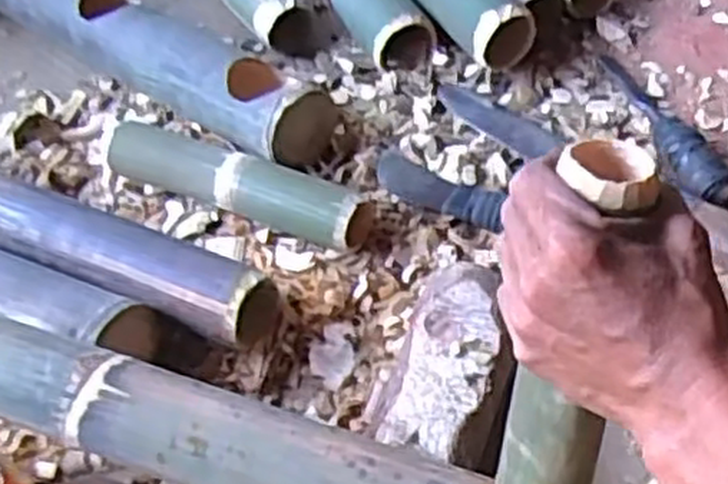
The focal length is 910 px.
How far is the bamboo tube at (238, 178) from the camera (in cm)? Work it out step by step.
Edges: (107, 139), (369, 229)
True size: about 21.6 cm
Size in the image = sqrt((369 - 107)^2 + (229 - 139)^2) = 277 px
Distance from the camera = focal length * true size / size in the image = 910 * 21.6 / 277 = 71.0 cm
